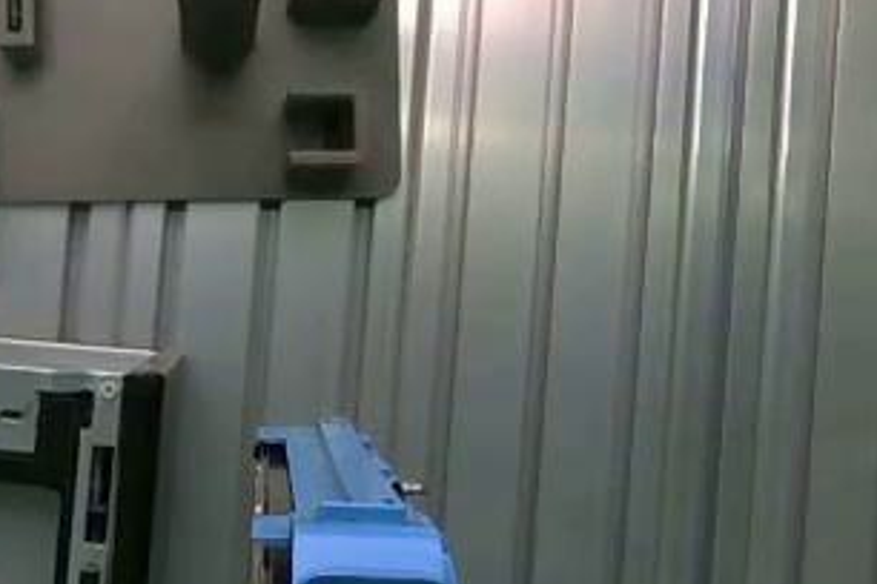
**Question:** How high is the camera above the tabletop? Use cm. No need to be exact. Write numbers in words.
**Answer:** forty-eight centimetres

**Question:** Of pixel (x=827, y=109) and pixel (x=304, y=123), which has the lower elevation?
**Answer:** pixel (x=827, y=109)

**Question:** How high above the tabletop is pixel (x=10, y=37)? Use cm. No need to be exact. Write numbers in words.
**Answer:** three centimetres

